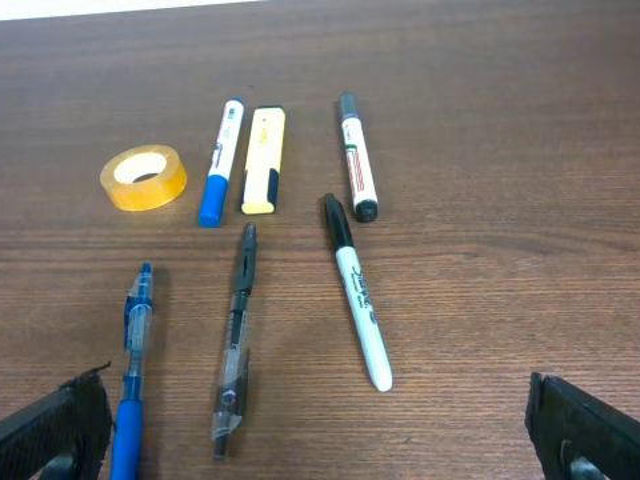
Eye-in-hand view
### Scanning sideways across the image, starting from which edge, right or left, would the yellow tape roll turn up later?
right

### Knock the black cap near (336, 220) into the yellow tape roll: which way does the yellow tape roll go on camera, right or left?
left

